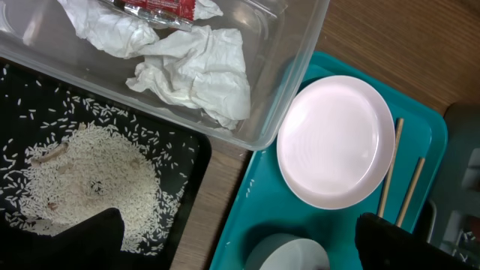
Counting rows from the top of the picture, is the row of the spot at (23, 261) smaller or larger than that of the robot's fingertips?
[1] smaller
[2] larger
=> [2]
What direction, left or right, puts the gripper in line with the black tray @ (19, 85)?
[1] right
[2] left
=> [2]
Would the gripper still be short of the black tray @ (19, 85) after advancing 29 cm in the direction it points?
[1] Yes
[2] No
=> [2]
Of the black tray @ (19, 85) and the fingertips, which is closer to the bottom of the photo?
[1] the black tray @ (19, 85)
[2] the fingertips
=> [2]
